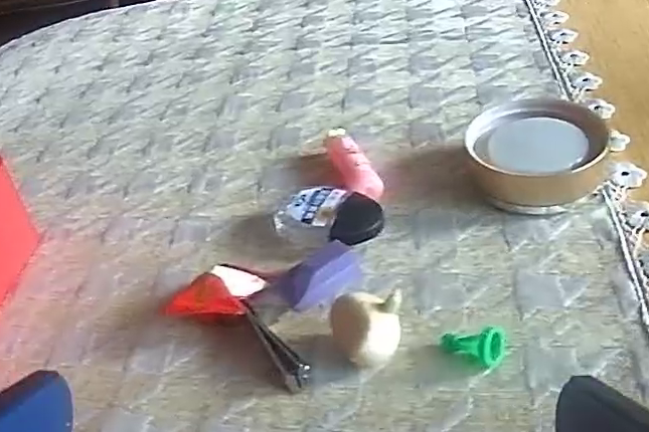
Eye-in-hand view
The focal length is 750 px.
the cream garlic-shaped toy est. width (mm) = 28
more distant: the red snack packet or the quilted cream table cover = quilted cream table cover
